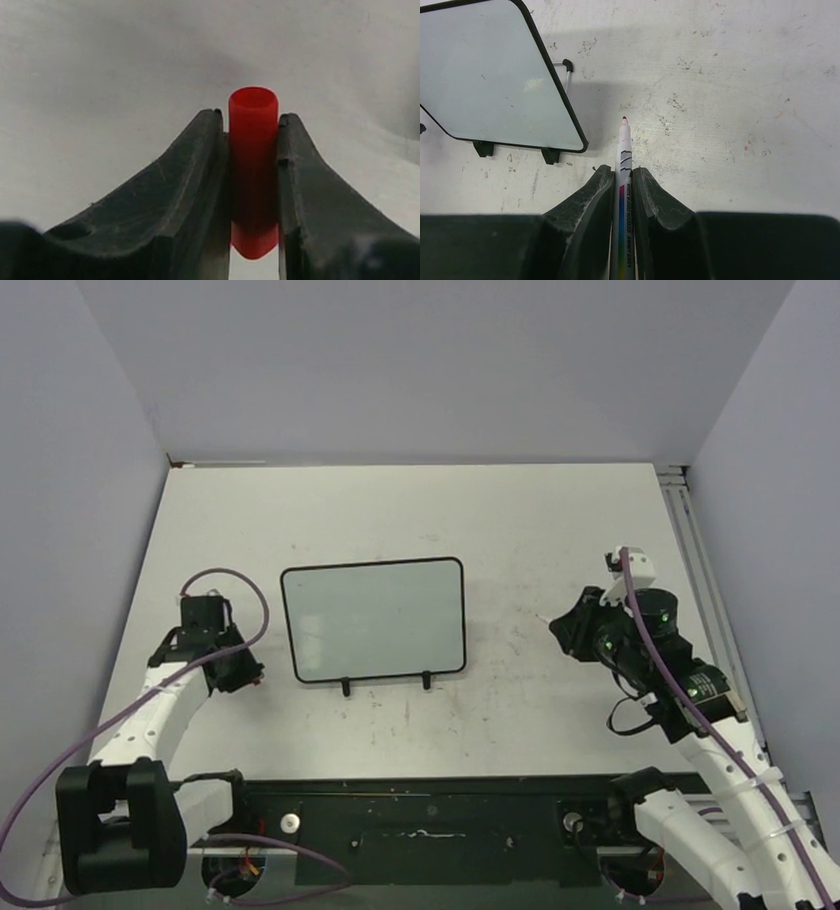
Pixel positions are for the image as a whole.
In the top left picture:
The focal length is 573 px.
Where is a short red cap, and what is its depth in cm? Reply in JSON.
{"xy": [251, 108], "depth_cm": 12.1}
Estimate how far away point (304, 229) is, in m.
0.07
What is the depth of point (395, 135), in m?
0.20
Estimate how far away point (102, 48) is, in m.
0.16
